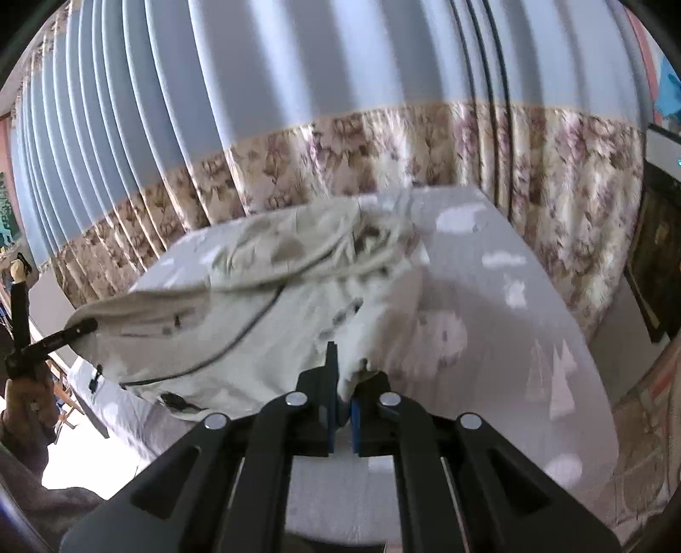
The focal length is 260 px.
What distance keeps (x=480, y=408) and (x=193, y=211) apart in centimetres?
104.1

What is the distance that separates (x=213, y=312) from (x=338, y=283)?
209mm

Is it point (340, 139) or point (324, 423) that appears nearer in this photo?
point (324, 423)

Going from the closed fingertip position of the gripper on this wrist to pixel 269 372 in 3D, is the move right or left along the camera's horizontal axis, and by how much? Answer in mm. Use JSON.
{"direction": "left", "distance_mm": 82}

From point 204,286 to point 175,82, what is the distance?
2.340 ft

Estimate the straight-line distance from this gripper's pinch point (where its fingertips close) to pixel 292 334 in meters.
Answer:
0.198

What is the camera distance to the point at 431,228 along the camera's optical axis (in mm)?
469

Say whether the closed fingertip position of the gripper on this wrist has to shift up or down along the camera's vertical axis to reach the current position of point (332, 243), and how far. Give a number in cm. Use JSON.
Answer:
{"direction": "up", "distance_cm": 9.3}

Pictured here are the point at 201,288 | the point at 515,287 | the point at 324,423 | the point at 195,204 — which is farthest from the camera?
the point at 195,204

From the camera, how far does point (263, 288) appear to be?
41.2 centimetres

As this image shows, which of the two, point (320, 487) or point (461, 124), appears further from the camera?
point (461, 124)

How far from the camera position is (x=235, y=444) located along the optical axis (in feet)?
0.209

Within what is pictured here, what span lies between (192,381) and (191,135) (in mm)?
793

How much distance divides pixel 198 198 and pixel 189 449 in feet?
3.393

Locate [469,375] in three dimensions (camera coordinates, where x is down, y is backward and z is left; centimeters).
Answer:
(9.6, -22.3, -12.6)

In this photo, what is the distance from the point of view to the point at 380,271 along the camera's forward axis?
0.380 m

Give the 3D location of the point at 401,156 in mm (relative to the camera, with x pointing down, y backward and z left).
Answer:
(-344, -669, -170)

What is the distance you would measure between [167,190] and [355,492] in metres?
1.034

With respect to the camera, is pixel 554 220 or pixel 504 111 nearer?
pixel 504 111

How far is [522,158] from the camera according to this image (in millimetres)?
559

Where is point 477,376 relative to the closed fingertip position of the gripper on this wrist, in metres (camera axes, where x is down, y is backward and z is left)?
(0.060, -0.089, -0.132)

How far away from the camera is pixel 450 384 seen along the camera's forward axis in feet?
0.728

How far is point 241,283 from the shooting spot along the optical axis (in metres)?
0.413

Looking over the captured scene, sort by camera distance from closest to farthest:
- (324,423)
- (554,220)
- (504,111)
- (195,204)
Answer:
(324,423) < (504,111) < (554,220) < (195,204)

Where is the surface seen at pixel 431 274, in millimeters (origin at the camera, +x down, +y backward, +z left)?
(-6, -359, -129)

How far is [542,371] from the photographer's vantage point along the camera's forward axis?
19.5 centimetres

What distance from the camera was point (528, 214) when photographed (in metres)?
0.667
